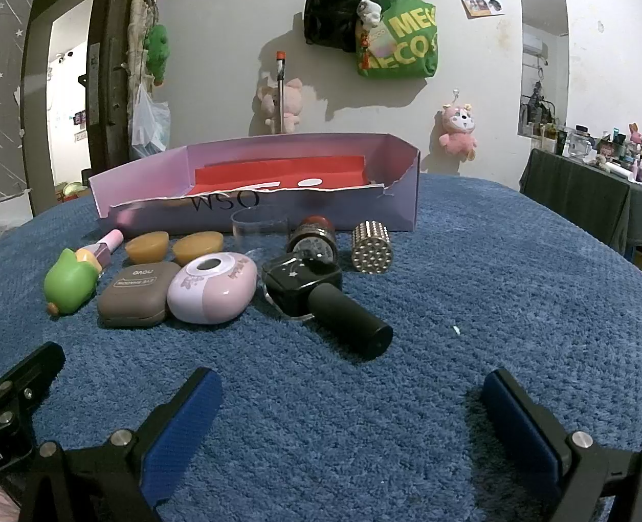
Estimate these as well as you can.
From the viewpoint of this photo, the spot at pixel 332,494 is 7 cm away.
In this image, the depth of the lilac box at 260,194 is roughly 24 cm.
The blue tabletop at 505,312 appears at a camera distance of 15 cm.
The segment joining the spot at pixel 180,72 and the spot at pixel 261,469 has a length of 161 cm.
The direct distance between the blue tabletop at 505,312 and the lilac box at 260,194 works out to 19 cm.
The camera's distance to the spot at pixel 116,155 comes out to 73 cm.
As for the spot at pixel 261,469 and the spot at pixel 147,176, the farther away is the spot at pixel 147,176.
